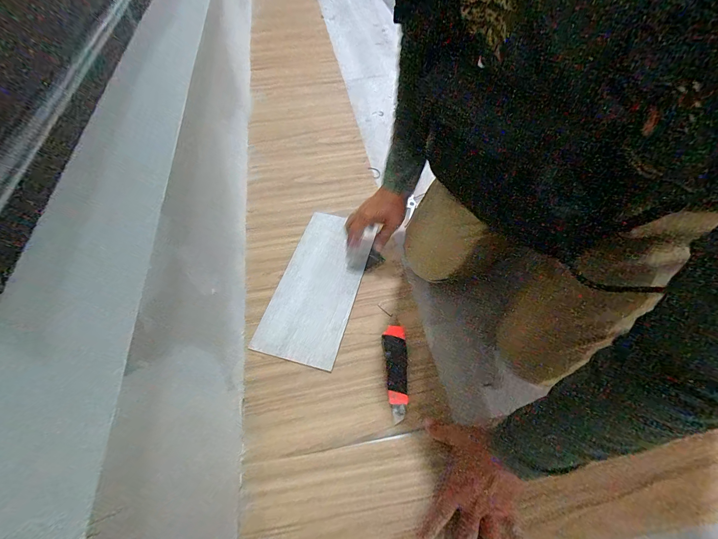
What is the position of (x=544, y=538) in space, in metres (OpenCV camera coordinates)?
(0.230, 0.334, 0.392)

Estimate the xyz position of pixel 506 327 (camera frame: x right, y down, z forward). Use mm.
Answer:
(220, 86, 473)

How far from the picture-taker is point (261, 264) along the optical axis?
655 mm

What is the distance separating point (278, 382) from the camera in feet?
1.683

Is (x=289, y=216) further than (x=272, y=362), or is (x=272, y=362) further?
(x=289, y=216)

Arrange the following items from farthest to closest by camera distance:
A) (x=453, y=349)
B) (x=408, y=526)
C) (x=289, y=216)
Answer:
(x=289, y=216) > (x=453, y=349) > (x=408, y=526)

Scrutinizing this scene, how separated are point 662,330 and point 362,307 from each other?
0.401 m

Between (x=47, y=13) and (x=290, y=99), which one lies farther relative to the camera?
(x=290, y=99)

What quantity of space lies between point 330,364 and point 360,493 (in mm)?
183

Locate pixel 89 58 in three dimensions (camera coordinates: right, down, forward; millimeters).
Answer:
(-209, -164, 246)

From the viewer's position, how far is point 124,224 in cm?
26.0

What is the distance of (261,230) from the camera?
0.709 m

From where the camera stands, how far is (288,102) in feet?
3.590

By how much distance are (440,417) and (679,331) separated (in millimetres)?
296

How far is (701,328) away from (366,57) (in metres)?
1.243

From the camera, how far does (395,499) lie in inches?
16.42

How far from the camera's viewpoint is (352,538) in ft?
1.303

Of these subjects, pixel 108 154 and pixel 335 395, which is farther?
pixel 335 395

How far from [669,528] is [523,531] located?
0.187 meters

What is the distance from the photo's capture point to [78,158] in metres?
0.215

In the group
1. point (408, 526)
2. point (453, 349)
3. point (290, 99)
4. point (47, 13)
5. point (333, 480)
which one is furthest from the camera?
point (290, 99)

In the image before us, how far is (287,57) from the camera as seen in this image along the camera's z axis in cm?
119.7

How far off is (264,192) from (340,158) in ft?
0.713
